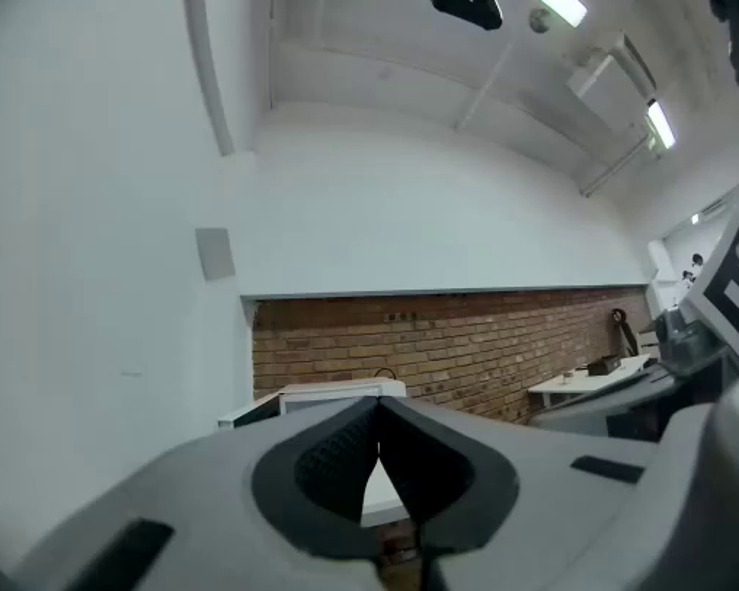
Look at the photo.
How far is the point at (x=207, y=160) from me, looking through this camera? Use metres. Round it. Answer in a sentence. The range from the camera to the point at (x=207, y=160) is 0.80 m.
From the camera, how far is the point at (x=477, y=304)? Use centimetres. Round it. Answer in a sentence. Looking through the camera, the point at (x=477, y=304) is about 136 cm away.
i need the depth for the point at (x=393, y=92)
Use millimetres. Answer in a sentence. The z-distance from the camera to the point at (x=393, y=92) is 1492 mm.
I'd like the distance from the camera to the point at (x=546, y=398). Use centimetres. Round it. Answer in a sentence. Along the camera's viewing axis, the point at (x=546, y=398) is 117 cm out.
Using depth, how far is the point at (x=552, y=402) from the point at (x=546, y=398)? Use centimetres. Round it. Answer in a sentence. The real-world distance between the point at (x=552, y=402) and the point at (x=546, y=398) is approximately 5 cm.
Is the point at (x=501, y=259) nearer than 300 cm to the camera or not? Yes.
